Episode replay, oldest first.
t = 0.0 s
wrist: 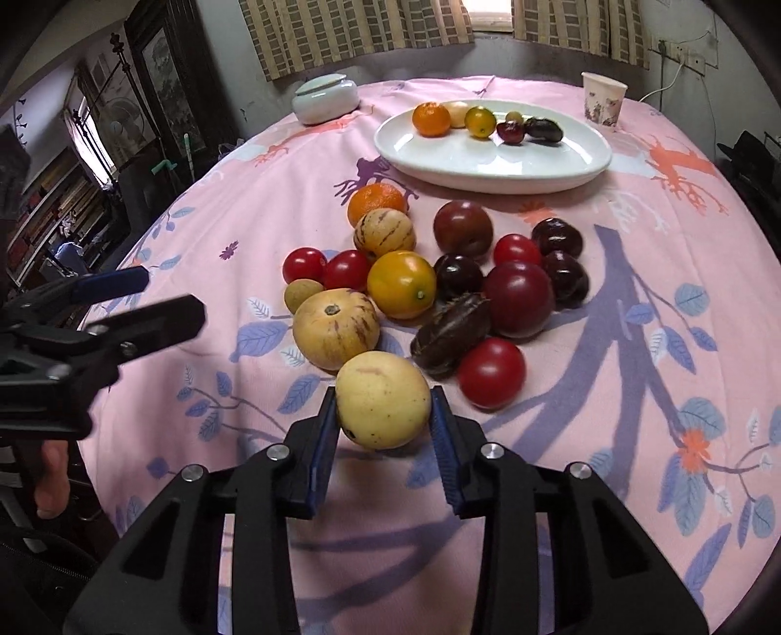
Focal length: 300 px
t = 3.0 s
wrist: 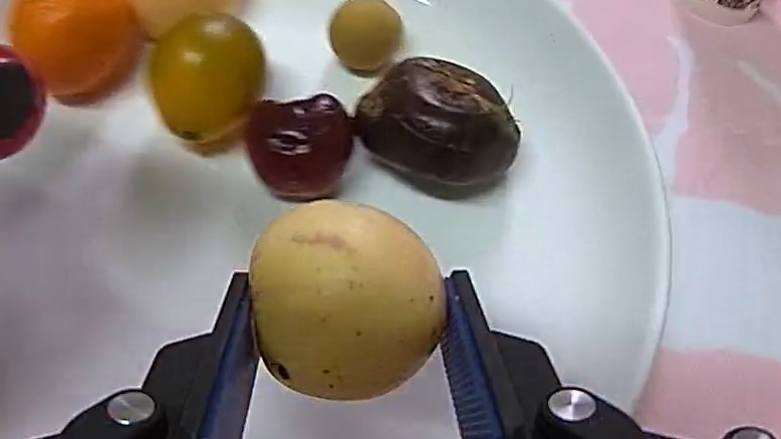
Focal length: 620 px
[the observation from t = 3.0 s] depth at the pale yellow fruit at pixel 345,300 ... 10 cm
